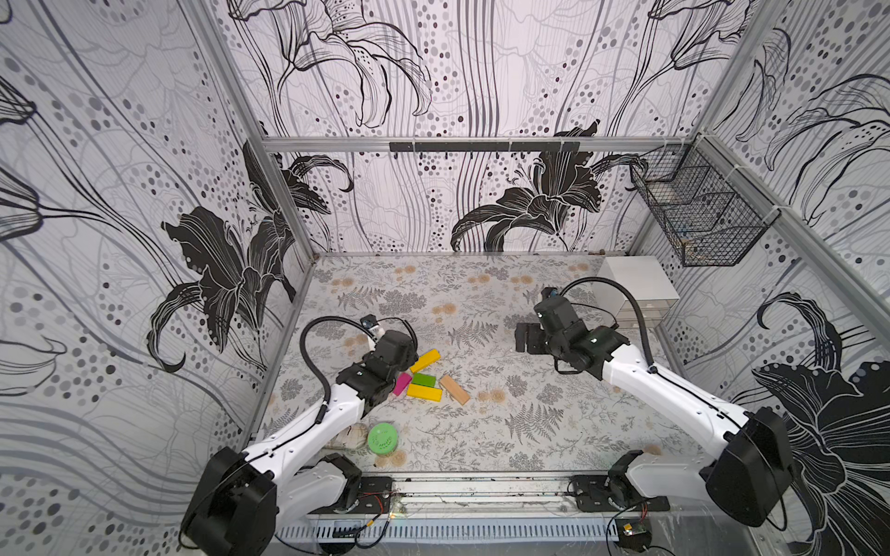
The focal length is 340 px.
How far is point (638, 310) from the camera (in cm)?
59.7
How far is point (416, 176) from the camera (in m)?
1.040
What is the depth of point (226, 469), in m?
0.413
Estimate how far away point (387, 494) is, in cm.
75.2
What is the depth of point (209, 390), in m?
0.778
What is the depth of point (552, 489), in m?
0.763
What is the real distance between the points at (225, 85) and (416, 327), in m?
0.773
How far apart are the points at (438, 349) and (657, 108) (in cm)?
87.7
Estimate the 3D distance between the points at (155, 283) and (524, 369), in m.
0.849
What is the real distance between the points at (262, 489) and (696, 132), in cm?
120.5
